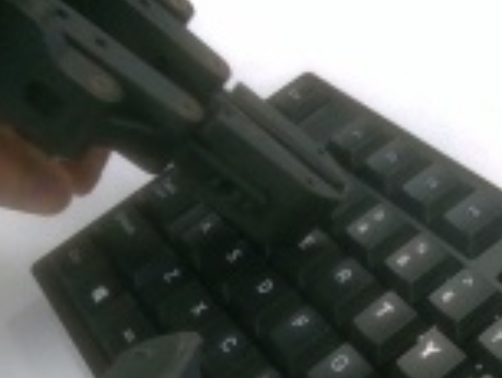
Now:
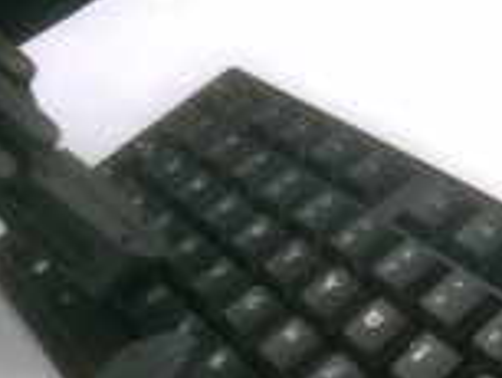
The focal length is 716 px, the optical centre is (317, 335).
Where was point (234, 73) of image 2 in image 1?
[310, 81]
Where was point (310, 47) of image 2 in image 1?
[389, 49]
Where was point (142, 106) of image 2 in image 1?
hidden
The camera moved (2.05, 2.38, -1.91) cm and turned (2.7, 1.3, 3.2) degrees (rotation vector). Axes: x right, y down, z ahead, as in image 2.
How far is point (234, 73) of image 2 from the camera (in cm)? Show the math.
Match in image 1: (310, 81)
Lens distortion: small
With the camera's turn undone = (310, 81) rotated by (-2.7, -1.3, -3.2) degrees = (281, 119)
Parallax in x = 281 - 234 = 47 px
Pixels from centre = 281 - 317 = -36 px
Depth = (focal length × move right - pixels from centre × move ahead) / parallax = (716 × 2.05 - (-36) × (-1.91)) / 47 = (1467.8 - 68.76) / 47 = 1399.04 / 47 = 29.8 cm
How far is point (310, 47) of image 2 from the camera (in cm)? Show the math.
Match in image 1: (389, 49)
Lens distortion: small
With the camera's turn undone = (389, 49) rotated by (-2.7, -1.3, -3.2) degrees = (357, 85)
Parallax in x = 357 - 310 = 47 px
Pixels from centre = 357 - 317 = 40 px
Depth = (focal length × move right - pixels from centre × move ahead) / parallax = (716 × 2.05 - 40 × (-1.91)) / 47 = (1467.8 - (-76.4)) / 47 = 1544.2 / 47 = 32.9 cm
